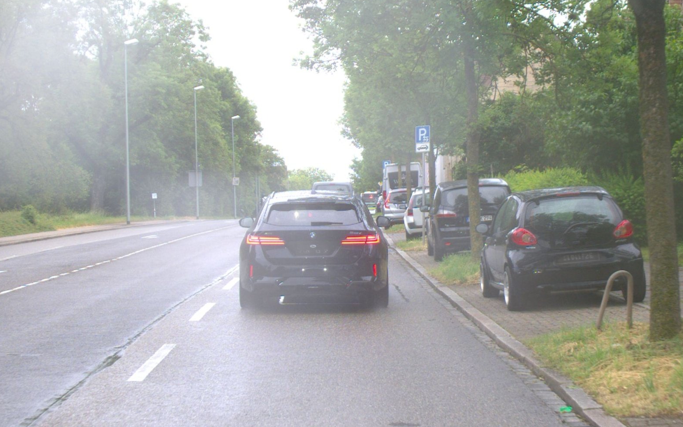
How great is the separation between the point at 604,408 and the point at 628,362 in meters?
1.48

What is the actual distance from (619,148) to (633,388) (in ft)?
71.5

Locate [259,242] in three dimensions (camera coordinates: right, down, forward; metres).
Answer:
(-0.98, 0.34, 17.81)

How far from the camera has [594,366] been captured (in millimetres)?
11922

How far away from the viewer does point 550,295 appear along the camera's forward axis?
18.0 meters

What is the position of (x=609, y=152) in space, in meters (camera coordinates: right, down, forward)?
(5.62, -1.27, 31.23)

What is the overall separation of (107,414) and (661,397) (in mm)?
3754

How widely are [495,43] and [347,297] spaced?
28.3 ft

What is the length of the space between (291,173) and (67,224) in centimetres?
5203

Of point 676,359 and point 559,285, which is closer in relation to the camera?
point 676,359

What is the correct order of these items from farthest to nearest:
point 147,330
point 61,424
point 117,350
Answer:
1. point 147,330
2. point 117,350
3. point 61,424

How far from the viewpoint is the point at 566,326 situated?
16.3 metres

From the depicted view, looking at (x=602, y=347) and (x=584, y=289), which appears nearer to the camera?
(x=602, y=347)

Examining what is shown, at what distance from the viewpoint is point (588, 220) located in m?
17.7

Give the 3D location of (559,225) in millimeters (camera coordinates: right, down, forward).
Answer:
(2590, 142, 17704)

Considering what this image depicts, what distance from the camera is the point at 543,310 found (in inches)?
714

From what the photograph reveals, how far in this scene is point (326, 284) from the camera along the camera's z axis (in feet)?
58.2

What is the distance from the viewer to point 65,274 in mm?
27994

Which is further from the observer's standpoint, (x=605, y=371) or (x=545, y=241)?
(x=545, y=241)

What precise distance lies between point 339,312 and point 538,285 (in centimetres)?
239

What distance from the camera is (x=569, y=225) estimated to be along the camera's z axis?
1769 centimetres

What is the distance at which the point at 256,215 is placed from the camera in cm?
1773

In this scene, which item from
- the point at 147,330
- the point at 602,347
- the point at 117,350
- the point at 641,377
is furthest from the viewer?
the point at 147,330
